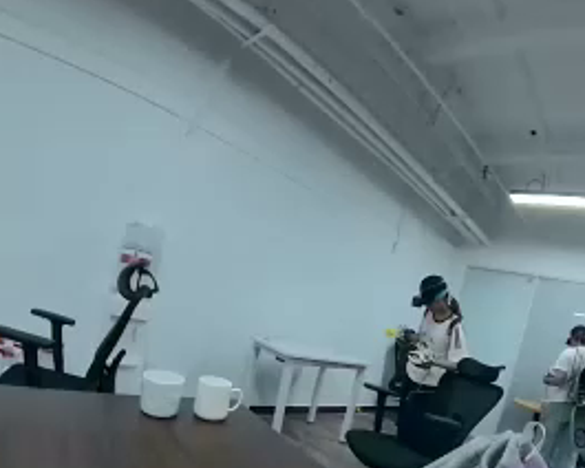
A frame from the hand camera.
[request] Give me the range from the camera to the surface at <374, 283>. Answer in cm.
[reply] 402.8 centimetres.
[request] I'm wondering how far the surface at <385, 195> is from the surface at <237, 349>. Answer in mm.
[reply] 2533 millimetres.
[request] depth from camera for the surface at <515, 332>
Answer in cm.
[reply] 379.8 centimetres.
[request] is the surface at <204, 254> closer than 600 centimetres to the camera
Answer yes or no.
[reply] Yes.
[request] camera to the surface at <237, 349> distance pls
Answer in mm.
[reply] 3002 millimetres.
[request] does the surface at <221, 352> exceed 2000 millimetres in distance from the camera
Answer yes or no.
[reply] Yes.
